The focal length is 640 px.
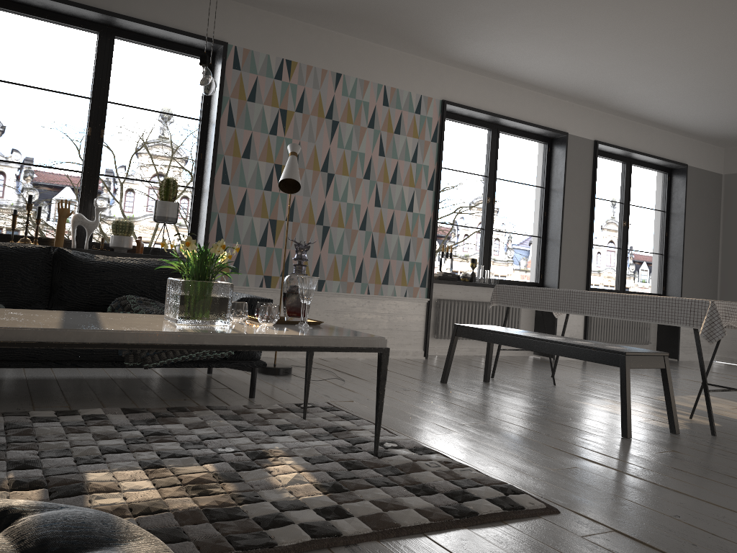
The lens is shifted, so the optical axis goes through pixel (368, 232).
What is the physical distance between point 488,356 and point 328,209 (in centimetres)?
195

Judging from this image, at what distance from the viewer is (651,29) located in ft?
17.4

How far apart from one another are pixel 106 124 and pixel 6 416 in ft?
112

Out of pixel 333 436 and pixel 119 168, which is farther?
pixel 119 168

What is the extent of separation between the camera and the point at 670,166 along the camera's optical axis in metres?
8.63

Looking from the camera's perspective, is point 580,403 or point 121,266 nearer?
point 121,266

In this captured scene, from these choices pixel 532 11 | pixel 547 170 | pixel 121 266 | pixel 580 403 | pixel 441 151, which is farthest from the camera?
pixel 547 170

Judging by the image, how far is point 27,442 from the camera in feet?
7.98

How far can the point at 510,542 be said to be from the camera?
190cm

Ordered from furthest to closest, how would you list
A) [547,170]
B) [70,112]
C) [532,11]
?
1. [70,112]
2. [547,170]
3. [532,11]

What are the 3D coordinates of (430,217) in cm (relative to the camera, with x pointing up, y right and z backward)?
(15, 63, -642)

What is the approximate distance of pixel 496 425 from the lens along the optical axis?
352 cm

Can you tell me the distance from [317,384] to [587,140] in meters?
4.92

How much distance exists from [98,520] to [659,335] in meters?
8.86

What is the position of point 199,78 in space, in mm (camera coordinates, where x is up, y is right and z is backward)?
(618, -676, -2541)

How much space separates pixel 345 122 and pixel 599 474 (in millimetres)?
4024

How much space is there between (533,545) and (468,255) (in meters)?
44.8

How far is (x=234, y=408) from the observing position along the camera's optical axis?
331 centimetres

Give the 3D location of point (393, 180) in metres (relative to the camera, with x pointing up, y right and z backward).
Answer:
(0.51, 0.24, -6.20)

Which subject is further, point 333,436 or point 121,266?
point 121,266

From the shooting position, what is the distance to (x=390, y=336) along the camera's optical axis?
614cm

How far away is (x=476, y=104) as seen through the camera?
676 cm

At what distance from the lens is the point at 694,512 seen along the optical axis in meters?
2.31
